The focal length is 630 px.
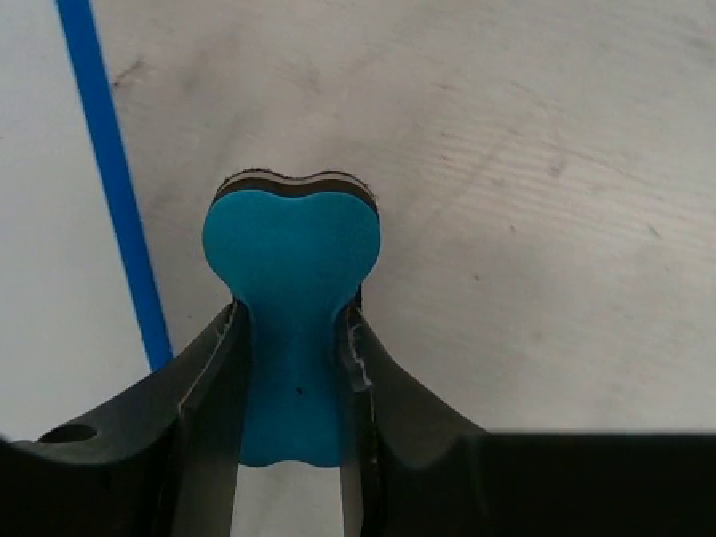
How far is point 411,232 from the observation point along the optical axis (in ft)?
0.625

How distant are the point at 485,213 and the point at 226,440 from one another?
0.110 meters

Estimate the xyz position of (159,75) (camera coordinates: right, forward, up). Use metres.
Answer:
(-0.067, 0.205, 0.065)

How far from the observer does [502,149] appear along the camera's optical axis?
7.26 inches

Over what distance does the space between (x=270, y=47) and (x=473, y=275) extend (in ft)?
0.316

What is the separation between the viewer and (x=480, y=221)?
18.6 cm

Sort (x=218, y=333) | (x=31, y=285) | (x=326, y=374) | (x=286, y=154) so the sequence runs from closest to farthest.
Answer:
(x=218, y=333), (x=326, y=374), (x=286, y=154), (x=31, y=285)

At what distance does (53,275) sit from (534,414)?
16.7 centimetres

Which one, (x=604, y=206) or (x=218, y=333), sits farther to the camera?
(x=604, y=206)

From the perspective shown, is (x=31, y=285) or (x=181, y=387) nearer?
(x=181, y=387)

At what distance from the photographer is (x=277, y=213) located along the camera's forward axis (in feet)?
0.431

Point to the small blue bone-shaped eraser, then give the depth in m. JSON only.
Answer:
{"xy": [290, 320], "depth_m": 0.141}

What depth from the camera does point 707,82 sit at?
0.173 meters

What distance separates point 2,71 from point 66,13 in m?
0.033

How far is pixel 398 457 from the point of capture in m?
0.066

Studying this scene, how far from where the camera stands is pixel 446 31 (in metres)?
0.186

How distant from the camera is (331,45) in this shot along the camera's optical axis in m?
0.193

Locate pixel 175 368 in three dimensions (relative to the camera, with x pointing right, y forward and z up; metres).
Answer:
(-0.030, 0.102, -0.016)
